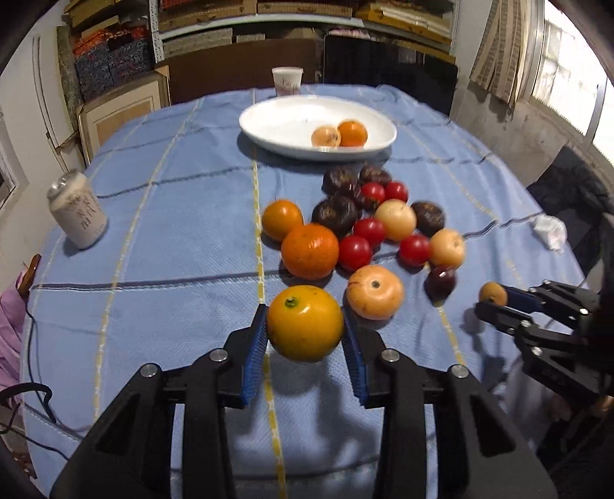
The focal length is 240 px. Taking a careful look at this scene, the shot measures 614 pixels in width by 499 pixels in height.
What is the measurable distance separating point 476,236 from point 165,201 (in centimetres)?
38.9

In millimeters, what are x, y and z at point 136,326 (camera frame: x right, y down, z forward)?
(-144, 63, 159)

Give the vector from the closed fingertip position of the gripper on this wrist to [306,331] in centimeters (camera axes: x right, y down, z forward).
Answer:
(0.1, 0.0, -3.1)

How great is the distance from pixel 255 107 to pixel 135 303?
367 mm

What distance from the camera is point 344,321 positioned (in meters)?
0.107

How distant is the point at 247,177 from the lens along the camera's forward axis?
0.278 m

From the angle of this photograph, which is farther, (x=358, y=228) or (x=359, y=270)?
(x=358, y=228)

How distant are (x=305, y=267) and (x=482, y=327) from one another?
175mm

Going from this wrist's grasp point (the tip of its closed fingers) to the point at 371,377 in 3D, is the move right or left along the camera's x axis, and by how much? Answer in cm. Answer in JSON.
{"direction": "right", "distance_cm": 2.2}

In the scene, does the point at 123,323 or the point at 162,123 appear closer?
the point at 123,323

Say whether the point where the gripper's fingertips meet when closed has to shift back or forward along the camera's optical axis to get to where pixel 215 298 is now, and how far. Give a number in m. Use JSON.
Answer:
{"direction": "forward", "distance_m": 0.051}

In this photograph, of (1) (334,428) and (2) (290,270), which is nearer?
(1) (334,428)

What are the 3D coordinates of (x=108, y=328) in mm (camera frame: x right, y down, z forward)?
(-178, 69, 153)

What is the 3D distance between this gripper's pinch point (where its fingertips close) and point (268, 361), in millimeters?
53

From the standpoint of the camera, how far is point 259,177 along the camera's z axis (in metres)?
0.279

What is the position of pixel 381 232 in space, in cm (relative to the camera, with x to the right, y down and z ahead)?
(7.1, -1.9, 20.6)

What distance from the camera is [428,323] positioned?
6.76 inches

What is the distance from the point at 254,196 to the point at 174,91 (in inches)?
48.47

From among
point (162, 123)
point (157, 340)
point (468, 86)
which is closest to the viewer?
point (157, 340)

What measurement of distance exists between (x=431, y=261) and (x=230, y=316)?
18.6 cm

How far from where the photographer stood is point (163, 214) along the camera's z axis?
9.42 inches

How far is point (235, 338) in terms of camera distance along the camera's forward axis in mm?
87

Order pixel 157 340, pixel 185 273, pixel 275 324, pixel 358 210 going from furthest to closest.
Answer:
pixel 358 210 > pixel 185 273 > pixel 157 340 > pixel 275 324

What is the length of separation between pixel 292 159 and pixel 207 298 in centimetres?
21.7

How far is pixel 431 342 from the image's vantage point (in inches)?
6.32

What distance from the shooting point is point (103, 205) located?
9.92 inches

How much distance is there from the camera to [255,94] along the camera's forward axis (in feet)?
1.705
